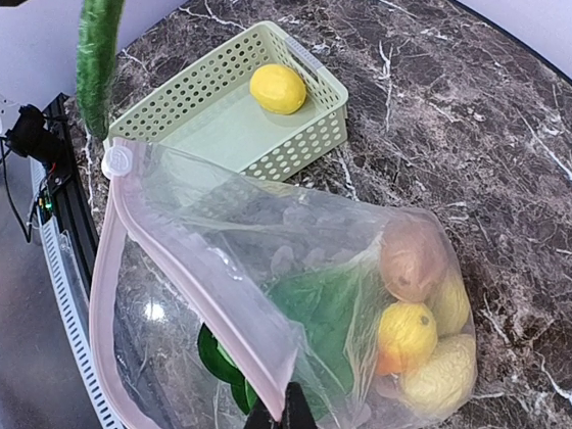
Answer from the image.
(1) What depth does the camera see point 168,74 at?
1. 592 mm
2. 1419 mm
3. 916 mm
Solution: 1
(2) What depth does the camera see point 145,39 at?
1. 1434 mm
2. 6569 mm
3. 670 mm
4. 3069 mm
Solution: 3
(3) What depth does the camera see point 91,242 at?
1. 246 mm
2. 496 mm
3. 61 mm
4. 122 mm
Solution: 2
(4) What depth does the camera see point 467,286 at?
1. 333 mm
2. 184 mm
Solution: 1
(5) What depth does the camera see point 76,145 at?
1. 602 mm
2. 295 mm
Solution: 1
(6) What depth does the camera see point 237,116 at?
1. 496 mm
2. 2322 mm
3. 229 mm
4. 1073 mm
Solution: 1
